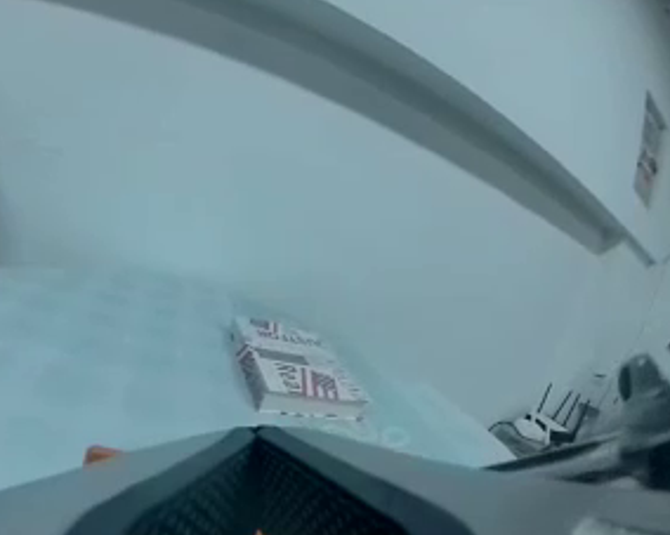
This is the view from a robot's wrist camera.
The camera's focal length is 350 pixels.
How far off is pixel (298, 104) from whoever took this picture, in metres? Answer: Roughly 0.885 metres.
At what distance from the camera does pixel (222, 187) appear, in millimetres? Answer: Roughly 845 millimetres.
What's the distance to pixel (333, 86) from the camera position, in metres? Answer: Roughly 0.918 metres.
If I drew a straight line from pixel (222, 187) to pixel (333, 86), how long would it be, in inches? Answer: Roughly 16.3 inches.
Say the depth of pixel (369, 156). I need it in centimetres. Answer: Roughly 102.4 centimetres.
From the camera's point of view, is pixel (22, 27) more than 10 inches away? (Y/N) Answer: Y.
